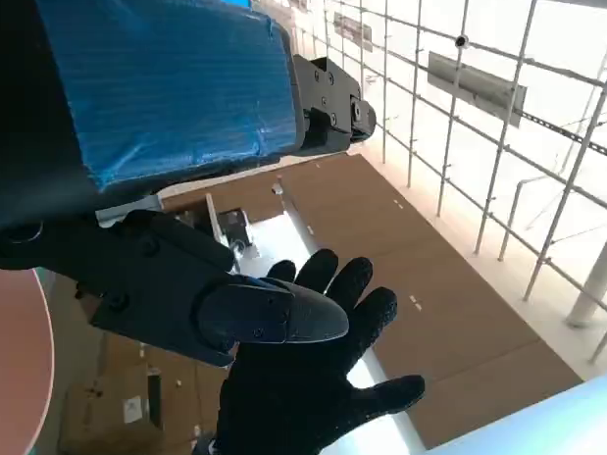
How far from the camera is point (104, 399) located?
186.0 cm

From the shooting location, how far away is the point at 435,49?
119.52 inches

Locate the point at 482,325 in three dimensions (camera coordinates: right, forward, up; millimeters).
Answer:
(1067, 2264, -580)

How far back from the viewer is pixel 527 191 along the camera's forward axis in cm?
271.0

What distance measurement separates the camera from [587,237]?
239.3 centimetres

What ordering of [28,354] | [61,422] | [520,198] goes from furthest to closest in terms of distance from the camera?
[520,198] > [61,422] > [28,354]

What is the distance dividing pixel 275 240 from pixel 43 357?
116.52 inches

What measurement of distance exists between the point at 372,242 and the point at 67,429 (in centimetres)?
215.7

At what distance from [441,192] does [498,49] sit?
1.234 m

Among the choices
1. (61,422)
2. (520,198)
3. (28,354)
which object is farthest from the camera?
(520,198)

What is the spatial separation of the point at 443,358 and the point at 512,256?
1142 mm

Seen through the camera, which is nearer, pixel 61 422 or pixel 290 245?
pixel 61 422

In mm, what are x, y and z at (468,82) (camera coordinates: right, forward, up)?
(1210, 2801, 1062)

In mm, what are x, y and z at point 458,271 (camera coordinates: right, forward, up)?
(1055, 2604, -298)

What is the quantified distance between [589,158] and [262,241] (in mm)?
2348

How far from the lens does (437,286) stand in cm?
251.1

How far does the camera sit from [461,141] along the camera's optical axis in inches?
123.59

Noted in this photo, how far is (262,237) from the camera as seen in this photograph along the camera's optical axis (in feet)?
10.869

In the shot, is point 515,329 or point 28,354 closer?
point 28,354

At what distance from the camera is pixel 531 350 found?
2.117 meters

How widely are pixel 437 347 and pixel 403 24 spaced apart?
267.3 centimetres

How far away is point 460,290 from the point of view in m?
2.475

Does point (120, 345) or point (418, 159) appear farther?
point (418, 159)
